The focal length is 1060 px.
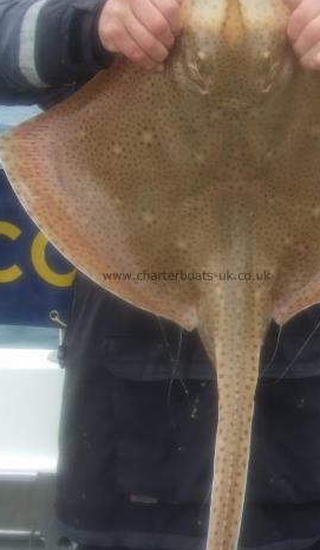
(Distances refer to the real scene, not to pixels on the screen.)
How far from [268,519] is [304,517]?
0.09 metres

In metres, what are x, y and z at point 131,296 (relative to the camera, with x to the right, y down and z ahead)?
(-0.06, 0.04, 2.14)

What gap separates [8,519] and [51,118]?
1519mm

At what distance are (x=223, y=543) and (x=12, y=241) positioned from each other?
1.48 m

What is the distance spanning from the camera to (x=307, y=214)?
6.86ft

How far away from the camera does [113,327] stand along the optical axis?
8.05ft

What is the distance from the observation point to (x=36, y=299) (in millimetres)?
3240

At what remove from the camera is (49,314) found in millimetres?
3239

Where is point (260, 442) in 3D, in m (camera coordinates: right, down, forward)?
(0.24, 0.40, 2.50)

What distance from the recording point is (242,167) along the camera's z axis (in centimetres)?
202

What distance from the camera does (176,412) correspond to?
2490mm

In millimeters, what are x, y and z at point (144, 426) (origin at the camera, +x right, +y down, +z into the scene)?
(-36, 357, 2502)

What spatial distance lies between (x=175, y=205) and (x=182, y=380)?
54 cm

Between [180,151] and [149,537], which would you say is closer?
[180,151]

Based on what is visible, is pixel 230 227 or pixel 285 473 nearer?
pixel 230 227

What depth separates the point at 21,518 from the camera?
10.5ft

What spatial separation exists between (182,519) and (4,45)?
1187 millimetres

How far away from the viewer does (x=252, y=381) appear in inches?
82.3

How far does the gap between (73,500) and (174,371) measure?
0.45 meters

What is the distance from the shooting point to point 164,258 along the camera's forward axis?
212 centimetres
